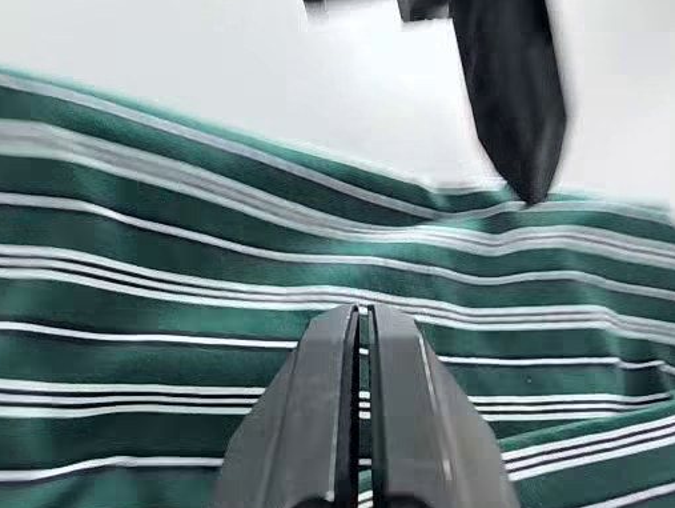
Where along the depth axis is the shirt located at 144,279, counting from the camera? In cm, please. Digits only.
15.1
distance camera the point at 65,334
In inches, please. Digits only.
5.3
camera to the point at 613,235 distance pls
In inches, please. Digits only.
8.1
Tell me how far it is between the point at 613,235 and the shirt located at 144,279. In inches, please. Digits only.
8.8
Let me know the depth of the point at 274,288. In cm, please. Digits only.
16.5
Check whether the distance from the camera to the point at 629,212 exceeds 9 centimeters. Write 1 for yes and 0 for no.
1
